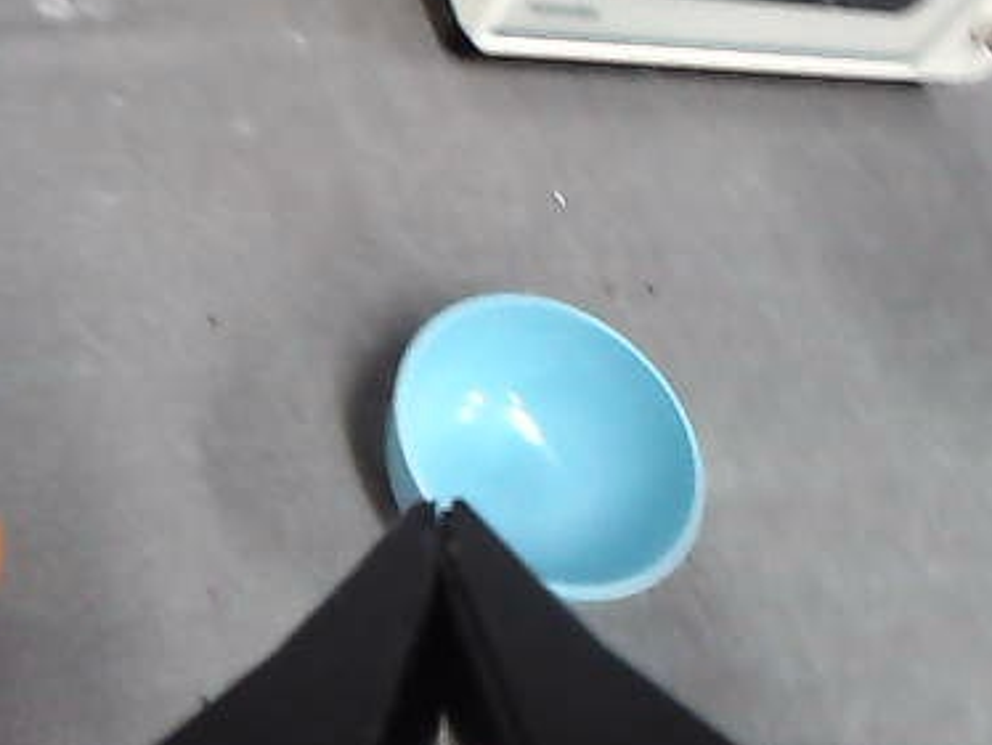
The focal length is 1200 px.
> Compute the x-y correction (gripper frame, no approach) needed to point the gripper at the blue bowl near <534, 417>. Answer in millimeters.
Shift 37 millimeters to the right and 141 millimeters down.
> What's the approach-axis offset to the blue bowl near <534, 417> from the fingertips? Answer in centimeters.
Something like 32.8 centimeters.
